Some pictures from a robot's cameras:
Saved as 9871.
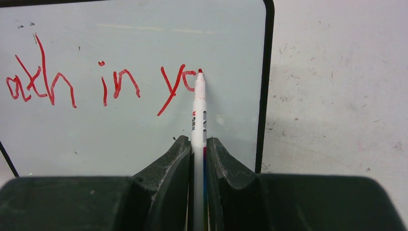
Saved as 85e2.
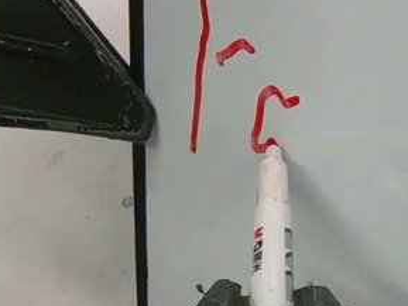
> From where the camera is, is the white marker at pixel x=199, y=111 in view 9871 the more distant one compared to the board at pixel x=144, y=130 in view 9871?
No
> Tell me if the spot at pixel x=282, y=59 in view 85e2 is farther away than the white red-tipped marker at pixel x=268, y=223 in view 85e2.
Yes
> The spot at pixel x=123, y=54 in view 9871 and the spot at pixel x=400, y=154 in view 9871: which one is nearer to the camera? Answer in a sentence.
It's the spot at pixel x=123, y=54 in view 9871.
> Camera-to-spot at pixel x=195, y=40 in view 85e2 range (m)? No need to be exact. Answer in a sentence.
The camera is 0.19 m from the spot at pixel x=195, y=40 in view 85e2.
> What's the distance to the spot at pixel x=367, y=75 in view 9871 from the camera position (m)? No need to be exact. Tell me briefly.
Depth: 0.32 m.
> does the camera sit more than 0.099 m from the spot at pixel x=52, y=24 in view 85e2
Yes
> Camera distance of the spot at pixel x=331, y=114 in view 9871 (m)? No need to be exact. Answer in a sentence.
I'd estimate 0.30 m.
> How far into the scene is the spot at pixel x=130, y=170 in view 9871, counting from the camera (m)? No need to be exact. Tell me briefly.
Somewhere near 0.23 m.
